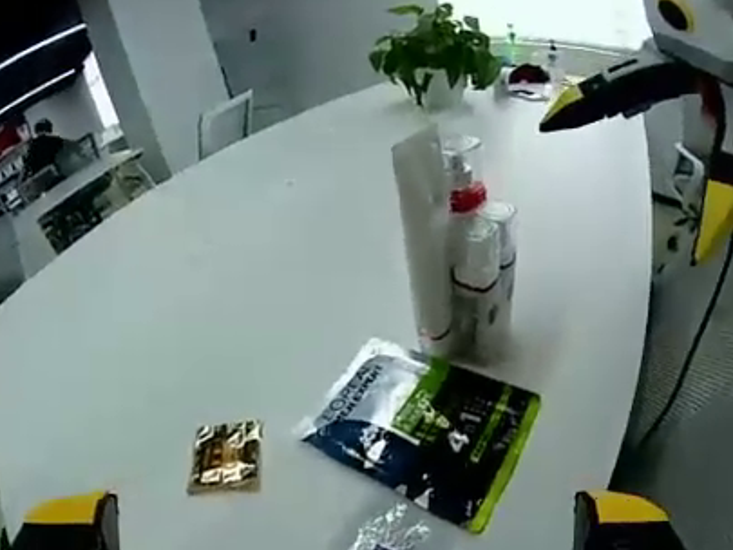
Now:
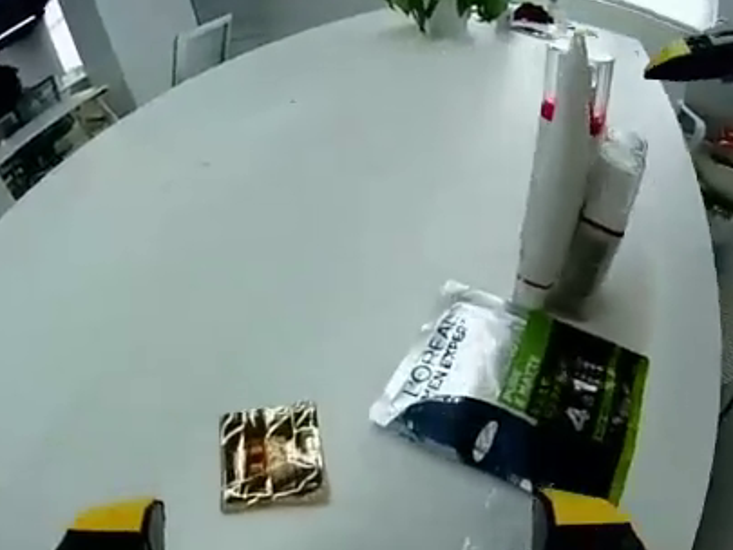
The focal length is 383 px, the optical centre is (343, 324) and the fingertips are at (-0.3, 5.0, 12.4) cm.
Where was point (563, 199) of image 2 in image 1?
[425, 267]
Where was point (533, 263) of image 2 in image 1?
[420, 319]
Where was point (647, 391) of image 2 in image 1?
[535, 423]
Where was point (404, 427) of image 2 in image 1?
[318, 442]
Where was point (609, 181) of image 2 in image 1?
[470, 247]
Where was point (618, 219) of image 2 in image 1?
[481, 277]
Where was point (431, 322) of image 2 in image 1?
[353, 368]
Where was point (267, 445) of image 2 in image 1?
[225, 448]
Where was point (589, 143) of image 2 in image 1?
[450, 219]
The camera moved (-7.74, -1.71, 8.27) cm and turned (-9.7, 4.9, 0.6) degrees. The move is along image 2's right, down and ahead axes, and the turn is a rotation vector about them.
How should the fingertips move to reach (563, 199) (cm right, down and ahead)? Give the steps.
Same point in image 1: (425, 267)
Lens distortion: too large to triangulate
Estimated depth ≈ 16.1 cm
Right of the camera ≈ 11.0 cm
Down from the camera ≈ -6.2 cm
From the fingertips = (right, down, depth) − fingertips = (11.0, -6.2, 16.1) − (-0.3, 5.0, 12.4) = (11.3, -11.2, 3.7) cm
Between the fingers? no
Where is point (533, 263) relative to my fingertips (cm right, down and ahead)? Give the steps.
Same point in image 1: (420, 319)
Lens distortion: too large to triangulate
Estimated depth ≈ 20.3 cm
Right of the camera ≈ 11.1 cm
Down from the camera ≈ -3.6 cm
From the fingertips = (right, down, depth) − fingertips = (11.1, -3.6, 20.3) − (-0.3, 5.0, 12.4) = (11.4, -8.6, 7.9) cm
Between the fingers? no
